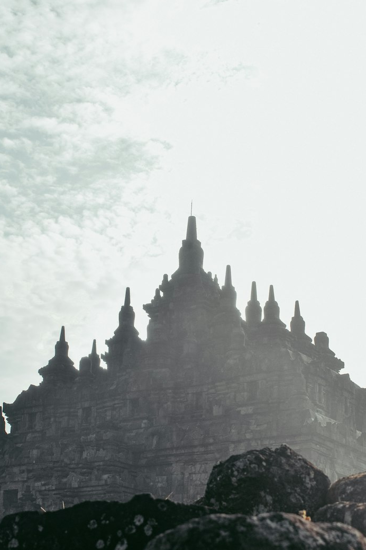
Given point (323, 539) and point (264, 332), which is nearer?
point (323, 539)

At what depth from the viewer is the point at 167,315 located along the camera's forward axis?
4303 cm

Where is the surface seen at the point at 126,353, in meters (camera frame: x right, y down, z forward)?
(-2.63, 3.62, 42.18)

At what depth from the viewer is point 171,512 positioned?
16.7 feet

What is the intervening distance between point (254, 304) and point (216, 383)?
701 cm

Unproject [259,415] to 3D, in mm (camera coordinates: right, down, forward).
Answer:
(2920, 5344, 34608)

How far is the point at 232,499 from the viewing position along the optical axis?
19.9ft

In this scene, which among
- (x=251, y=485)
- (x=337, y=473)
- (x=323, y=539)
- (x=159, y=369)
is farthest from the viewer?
(x=159, y=369)

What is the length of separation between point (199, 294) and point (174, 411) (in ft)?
22.5

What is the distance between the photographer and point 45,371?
45958 mm

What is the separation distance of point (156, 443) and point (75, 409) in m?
6.59

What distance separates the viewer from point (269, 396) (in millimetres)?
34765

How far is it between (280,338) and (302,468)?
99.5ft

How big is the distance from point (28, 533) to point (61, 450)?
35.8 meters

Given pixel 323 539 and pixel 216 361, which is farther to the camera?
pixel 216 361

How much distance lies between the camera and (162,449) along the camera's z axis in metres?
37.0

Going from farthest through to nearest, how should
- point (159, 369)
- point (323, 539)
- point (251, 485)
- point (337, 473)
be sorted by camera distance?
point (159, 369)
point (337, 473)
point (251, 485)
point (323, 539)

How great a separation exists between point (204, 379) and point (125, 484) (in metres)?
5.34

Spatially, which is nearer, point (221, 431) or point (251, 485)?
point (251, 485)

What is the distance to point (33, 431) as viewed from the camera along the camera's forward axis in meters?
43.2

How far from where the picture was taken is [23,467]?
4063 centimetres

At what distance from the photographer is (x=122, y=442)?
3781 centimetres

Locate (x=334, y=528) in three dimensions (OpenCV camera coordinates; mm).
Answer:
(698, 1169, 4155)
